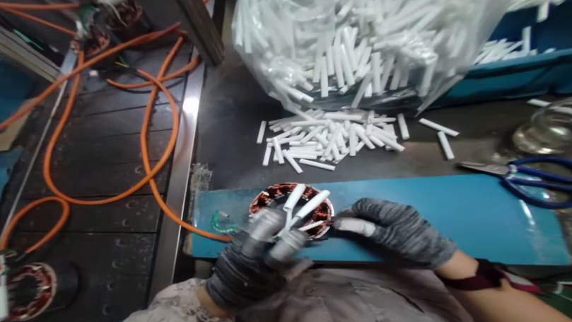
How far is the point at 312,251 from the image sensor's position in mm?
316

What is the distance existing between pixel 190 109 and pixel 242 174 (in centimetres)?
26.5

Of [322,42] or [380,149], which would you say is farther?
[380,149]

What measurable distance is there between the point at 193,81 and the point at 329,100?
1.207 feet

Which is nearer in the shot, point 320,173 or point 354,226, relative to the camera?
point 354,226

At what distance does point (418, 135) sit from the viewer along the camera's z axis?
1.349 ft

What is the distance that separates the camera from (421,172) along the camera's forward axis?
37.3 centimetres

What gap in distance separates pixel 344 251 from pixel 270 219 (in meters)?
0.184

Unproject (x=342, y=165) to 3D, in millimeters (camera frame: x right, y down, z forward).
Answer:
(92, 14, 390)

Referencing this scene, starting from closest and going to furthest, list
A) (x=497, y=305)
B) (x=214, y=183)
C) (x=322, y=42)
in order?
(x=497, y=305) < (x=322, y=42) < (x=214, y=183)

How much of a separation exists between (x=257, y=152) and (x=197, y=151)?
135 mm

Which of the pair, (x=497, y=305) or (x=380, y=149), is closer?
(x=497, y=305)

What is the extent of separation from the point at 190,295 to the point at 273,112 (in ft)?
1.406

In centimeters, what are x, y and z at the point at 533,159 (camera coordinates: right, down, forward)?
(34.6, 0.3, 36.8)

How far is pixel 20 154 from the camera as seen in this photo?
21.11 inches

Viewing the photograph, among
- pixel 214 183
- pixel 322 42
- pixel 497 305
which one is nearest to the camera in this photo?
pixel 497 305

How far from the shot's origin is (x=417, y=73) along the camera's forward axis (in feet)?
1.145

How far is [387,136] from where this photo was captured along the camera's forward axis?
15.73 inches

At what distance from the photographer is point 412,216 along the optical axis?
0.842ft

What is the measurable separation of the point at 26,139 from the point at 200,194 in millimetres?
618

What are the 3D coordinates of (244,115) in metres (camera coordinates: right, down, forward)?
(-0.087, -0.117, 0.481)

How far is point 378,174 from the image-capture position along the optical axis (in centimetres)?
37.7

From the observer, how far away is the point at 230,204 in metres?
0.370
